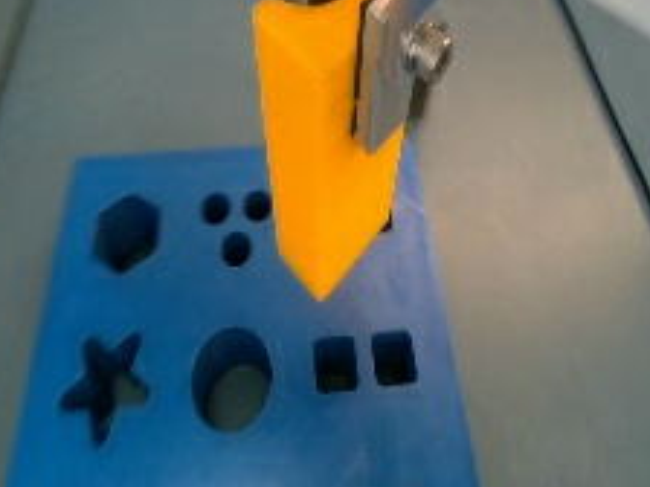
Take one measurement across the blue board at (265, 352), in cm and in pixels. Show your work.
Physical span ≈ 22.7 cm
Endpoints: (36, 352), (451, 352)
Apparent span = 451 − 36 = 415 px
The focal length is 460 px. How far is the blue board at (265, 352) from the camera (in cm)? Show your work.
Distance = focal length × physical span / apparent span = 460 × 22.7 / 415 = 25.2 cm
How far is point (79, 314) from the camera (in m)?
0.254
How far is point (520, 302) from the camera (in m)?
0.322
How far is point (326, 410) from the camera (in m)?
0.238
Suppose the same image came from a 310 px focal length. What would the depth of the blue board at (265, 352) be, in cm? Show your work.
Distance = focal length × physical span / apparent span = 310 × 22.7 / 415 = 17.0 cm
